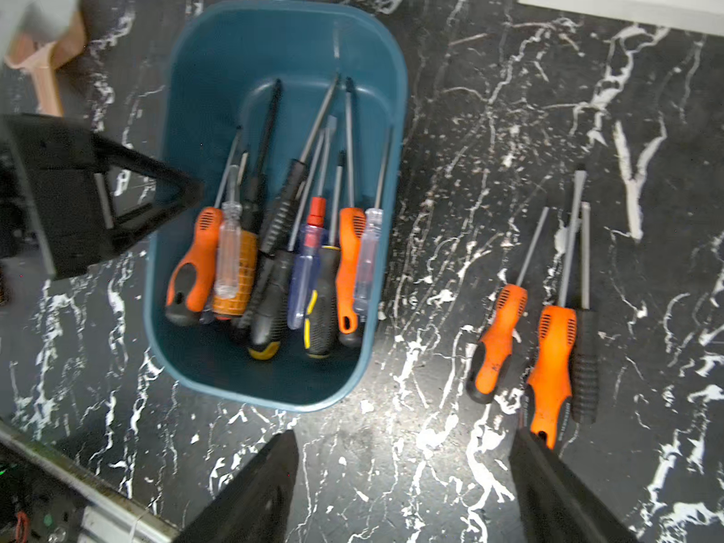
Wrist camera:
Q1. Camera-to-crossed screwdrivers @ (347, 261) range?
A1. 0.232 meters

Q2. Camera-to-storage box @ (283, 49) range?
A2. 0.238 meters

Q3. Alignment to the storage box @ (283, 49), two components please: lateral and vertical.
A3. 0.098 meters to the left, 0.127 meters up

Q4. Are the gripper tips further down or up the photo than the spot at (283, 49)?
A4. down

